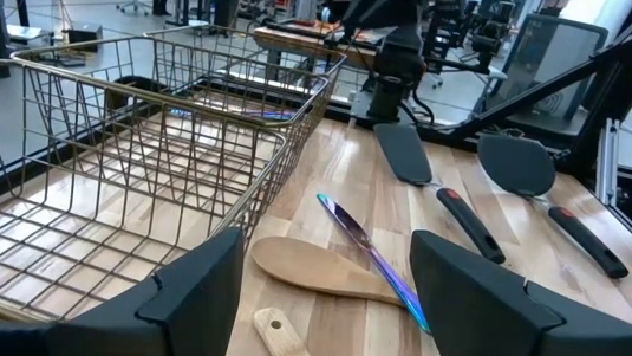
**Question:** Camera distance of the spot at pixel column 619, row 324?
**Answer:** 62 millimetres

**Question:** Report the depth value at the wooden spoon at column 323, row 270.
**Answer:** 352 millimetres

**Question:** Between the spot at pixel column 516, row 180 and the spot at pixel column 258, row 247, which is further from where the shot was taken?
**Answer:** the spot at pixel column 516, row 180

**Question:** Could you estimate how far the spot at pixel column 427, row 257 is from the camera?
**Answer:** 97 millimetres

